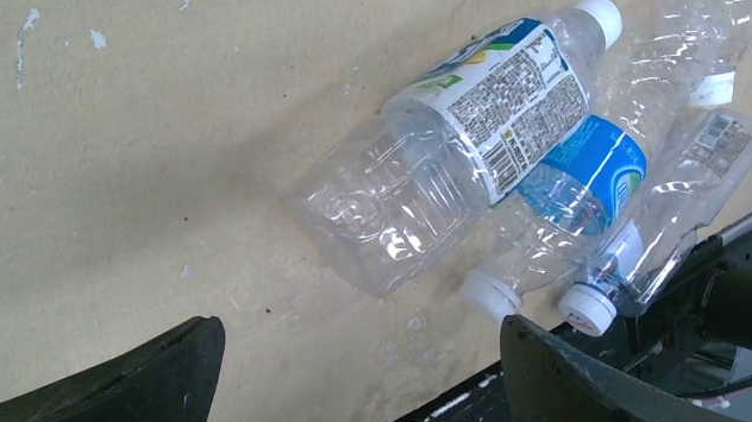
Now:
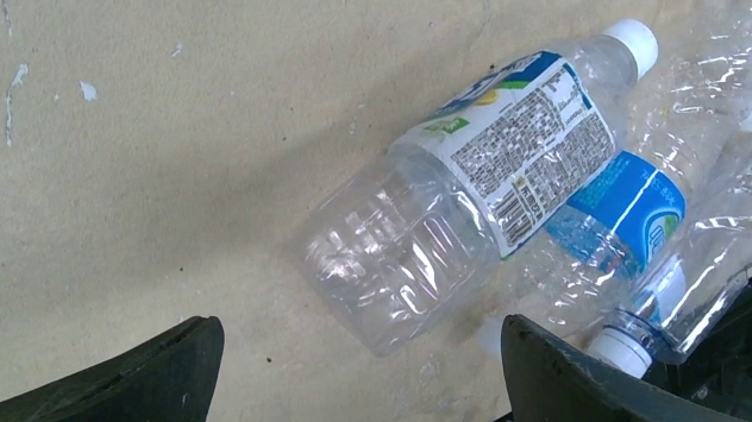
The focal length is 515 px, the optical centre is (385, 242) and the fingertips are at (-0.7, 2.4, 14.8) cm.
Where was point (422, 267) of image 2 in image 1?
[422, 208]
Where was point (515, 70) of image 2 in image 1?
[501, 35]
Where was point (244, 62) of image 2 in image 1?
[248, 20]
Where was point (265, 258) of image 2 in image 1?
[266, 212]
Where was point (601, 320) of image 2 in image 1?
[574, 272]
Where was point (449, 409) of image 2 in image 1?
[434, 362]
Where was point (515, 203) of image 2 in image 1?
[504, 154]
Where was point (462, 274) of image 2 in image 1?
[456, 217]
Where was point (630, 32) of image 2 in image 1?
[598, 7]
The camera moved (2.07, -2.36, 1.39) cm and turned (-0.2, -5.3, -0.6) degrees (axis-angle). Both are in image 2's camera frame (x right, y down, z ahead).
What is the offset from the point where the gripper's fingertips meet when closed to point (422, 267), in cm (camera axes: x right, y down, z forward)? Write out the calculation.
In image 1: (422, 208)
Lens distortion: small
Corrected for the turn = (422, 208) rotated by (0.2, 5.3, 0.6) degrees = (471, 206)
Shift in y = 206 - 267 = -61 px
Pixels from centre = 206 - 242 = -36 px
Depth = (focal length * move down - pixels from centre * move ahead) / shift = (515 * (-2.36) - (-36) * 1.39) / (-61) = (-1215.4 - (-50.04)) / (-61) = -1165.36 / (-61) = 19.1 cm
Right of the camera = (x - centre x) * depth / focal length = (422 - 385) * 19.1 / 515 = 1.4 cm
Down from the camera = (y - centre y) * depth / focal length = (267 - 242) * 19.1 / 515 = 0.9 cm
Offset = (right, down, depth) - fingertips = (1.4, 0.9, 19.1) - (-0.7, 2.4, 14.8) = (2.1, -1.5, 4.3) cm
Would closing now pinch that exact spot? no
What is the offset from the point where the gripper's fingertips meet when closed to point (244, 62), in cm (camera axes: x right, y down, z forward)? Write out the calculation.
In image 1: (248, 20)
Lens distortion: small
Corrected for the turn = (248, 20) rotated by (0.2, 5.3, 0.6) degrees = (300, 21)
Shift in x = 300 - 244 = 56 px
Pixels from centre = 300 - 385 = -85 px
Depth = (focal length * move right - pixels from centre * move ahead) / shift = (515 * 2.07 - (-85) * 1.39) / 56 = (1066.05 - (-118.15)) / 56 = 1184.2 / 56 = 21.1 cm
Right of the camera = (x - centre x) * depth / focal length = (244 - 385) * 21.1 / 515 = -5.8 cm
Down from the camera = (y - centre y) * depth / focal length = (62 - 242) * 21.1 / 515 = -7.4 cm
Offset = (right, down, depth) - fingertips = (-5.8, -7.4, 21.1) - (-0.7, 2.4, 14.8) = (-5.1, -9.8, 6.3) cm
Would closing now pinch that exact spot? no
